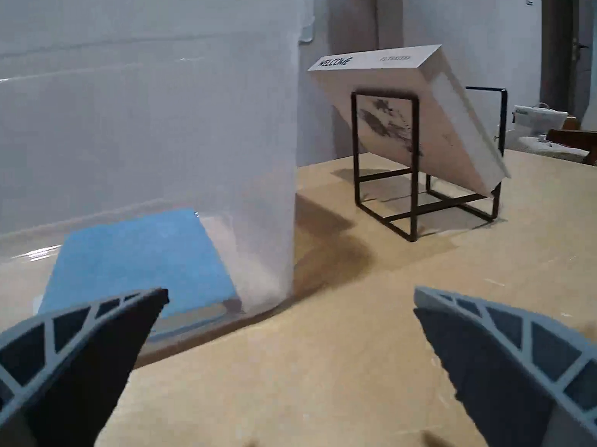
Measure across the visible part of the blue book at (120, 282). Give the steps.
Physical size ≈ 10.3 cm
Opposite edges: (42, 299), (222, 262)
Size in pixels = √((222 - 42)² + (299 - 262)²) = 184 px
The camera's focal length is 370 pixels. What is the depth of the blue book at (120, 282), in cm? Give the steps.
Depth = focal length · physical size / size in pixels = 370 · 10.3 / 184 = 20.7 cm
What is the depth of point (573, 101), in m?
2.79
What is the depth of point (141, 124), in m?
0.18
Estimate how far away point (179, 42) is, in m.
0.18
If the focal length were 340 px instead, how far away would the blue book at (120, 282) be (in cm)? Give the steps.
Depth = focal length · physical size / size in pixels = 340 · 10.3 / 184 = 19.0 cm
